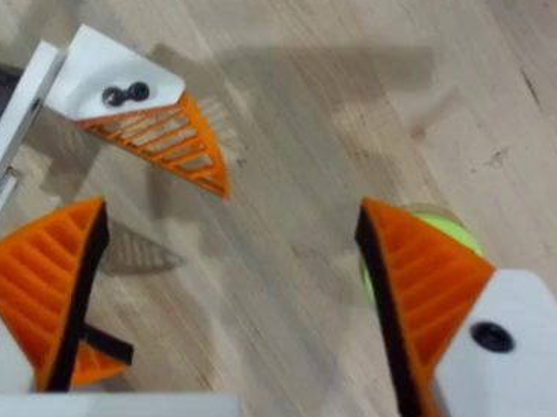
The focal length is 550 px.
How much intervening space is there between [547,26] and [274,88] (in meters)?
0.200

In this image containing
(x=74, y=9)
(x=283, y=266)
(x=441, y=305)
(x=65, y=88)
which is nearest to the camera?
(x=441, y=305)

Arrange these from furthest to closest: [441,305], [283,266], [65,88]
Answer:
[283,266]
[65,88]
[441,305]

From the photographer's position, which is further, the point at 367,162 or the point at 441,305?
the point at 367,162

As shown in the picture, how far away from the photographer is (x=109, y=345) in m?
0.279

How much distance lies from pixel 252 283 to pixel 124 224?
116 mm

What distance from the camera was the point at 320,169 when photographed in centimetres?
43.8

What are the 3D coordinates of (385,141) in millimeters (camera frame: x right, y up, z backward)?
(81, 52, -434)

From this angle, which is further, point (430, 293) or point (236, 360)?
point (236, 360)

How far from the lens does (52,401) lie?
9.4 centimetres

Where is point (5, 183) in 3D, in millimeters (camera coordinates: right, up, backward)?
(-127, 11, -245)

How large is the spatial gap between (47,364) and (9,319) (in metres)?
0.017

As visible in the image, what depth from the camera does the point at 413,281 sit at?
0.456 ft

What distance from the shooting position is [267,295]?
1.526 ft

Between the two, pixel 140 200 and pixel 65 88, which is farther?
pixel 140 200

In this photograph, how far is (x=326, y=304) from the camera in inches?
18.48

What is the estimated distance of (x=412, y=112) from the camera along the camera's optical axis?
0.429 metres

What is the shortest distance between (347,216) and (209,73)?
6.16 inches

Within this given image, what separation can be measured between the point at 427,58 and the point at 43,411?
387 millimetres

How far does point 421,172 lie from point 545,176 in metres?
0.093

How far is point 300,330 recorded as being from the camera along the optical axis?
47.5 cm

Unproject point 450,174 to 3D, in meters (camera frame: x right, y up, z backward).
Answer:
(0.131, 0.027, -0.443)

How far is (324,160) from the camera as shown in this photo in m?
0.436
